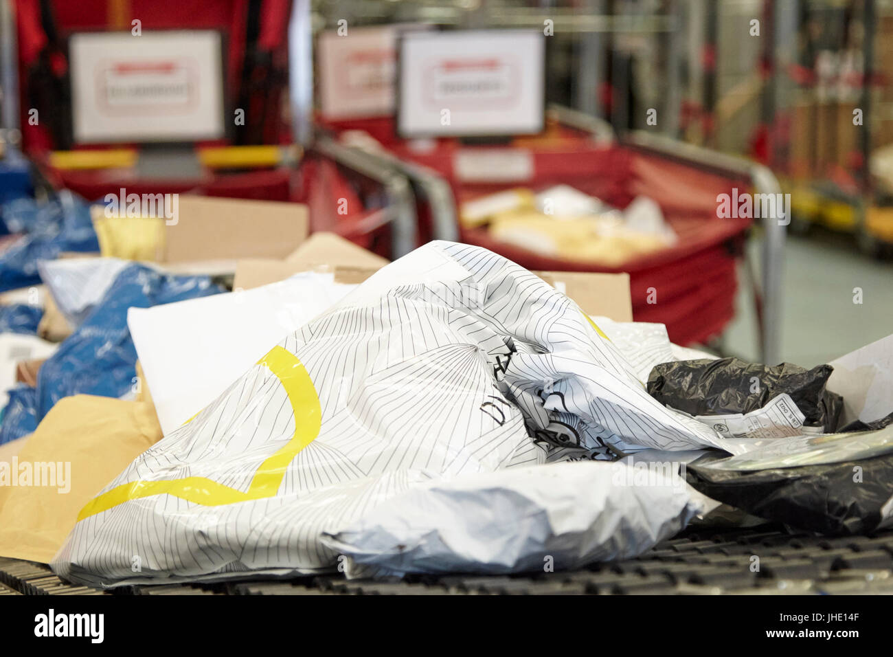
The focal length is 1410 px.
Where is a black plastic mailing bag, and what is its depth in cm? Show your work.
Location: (747, 392)
Edge pixels: (649, 381), (842, 404)
Size in the image = sqrt((842 - 649)^2 + (404 - 381)^2) = 194 px
Actual size ≈ 16.4 cm
Depth = focal length * actual size / size in the image = 1410 * 16.4 / 194 = 119.2 cm
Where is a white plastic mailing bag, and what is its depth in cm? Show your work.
Location: (369, 425)
Edge pixels: (53, 564), (599, 333)
Size in the image = sqrt((599 - 53)^2 + (564 - 333)^2) = 593 px
Actual size ≈ 47.3 cm
Depth = focal length * actual size / size in the image = 1410 * 47.3 / 593 = 112.5 cm
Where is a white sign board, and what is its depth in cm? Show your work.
Location: (148, 86)
Edge pixels: (72, 86), (222, 86)
Size in the image = 222 - 72 = 150 px
Actual size ≈ 28.3 cm
Depth = focal length * actual size / size in the image = 1410 * 28.3 / 150 = 266.0 cm
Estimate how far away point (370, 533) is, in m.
1.02
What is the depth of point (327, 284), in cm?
145.4
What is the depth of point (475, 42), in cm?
298.4
